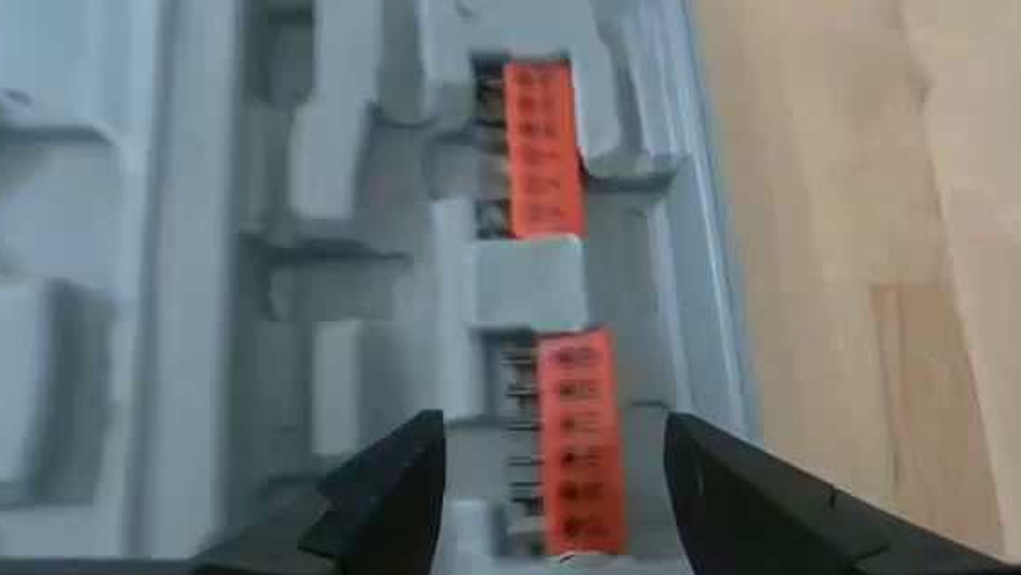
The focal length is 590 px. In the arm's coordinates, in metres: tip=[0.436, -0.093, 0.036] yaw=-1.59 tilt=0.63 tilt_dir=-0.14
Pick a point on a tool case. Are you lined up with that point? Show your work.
Tool case: pixel (84, 274)
Spot straight below the gripper: (545, 447)
Gap right in the image ≈ -0.105 m
Gap up in the image ≈ 0.039 m
Image right, in the arm's axes = (cos(yaw), sin(yaw)) = (cos(-1.59), sin(-1.59)) = (-0.019, -1.000)
Image up, in the arm's axes = (-sin(yaw), cos(yaw)) = (1.000, -0.019)
Move = gap right × image right + gap up × image up = -0.105 × (-0.019, -1.000) + 0.039 × (1.000, -0.019) = (0.041, 0.104) m
Target = tip + move = (0.436, -0.093) + (0.041, 0.104) = (0.477, 0.011) m
Distance to move = √(0.041² + 0.104²) = 0.112 m
Lined up (within 0.02 m)? 0.112 ≥ 0.02, so no
